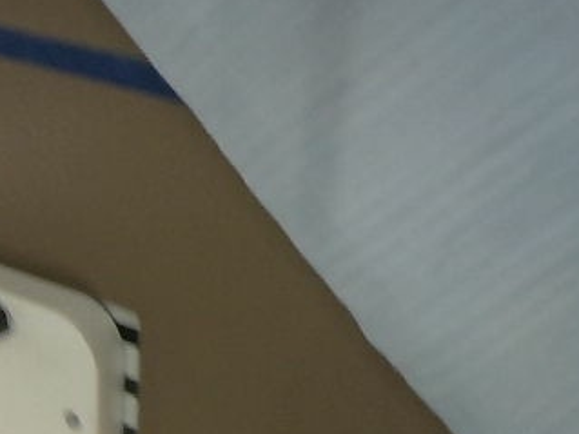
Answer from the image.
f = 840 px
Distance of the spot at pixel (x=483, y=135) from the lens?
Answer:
209 millimetres
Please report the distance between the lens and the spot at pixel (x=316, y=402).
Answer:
262 millimetres
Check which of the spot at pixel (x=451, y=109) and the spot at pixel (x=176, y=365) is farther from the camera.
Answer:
the spot at pixel (x=176, y=365)
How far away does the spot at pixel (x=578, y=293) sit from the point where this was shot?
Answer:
209 millimetres
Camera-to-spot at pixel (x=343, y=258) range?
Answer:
237 millimetres
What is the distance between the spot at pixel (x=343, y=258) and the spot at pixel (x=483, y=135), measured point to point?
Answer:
55 millimetres
